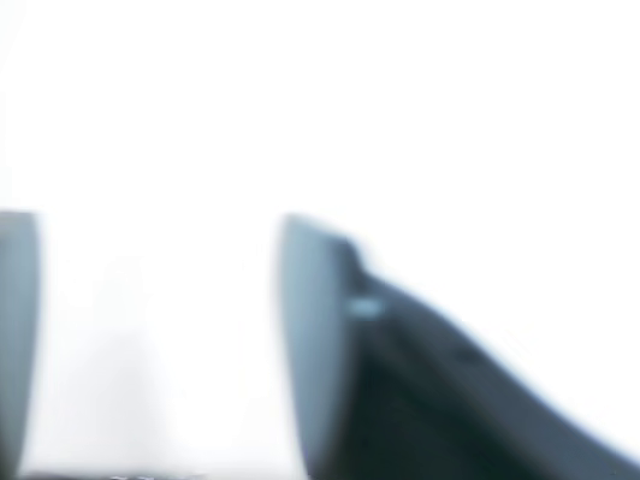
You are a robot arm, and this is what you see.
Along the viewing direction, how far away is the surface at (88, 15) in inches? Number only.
9

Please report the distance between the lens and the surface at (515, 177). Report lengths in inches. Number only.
8

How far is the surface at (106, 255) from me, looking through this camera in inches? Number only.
8

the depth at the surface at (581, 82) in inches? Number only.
9

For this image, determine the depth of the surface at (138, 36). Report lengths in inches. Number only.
9

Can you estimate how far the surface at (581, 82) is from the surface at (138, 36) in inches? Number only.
5

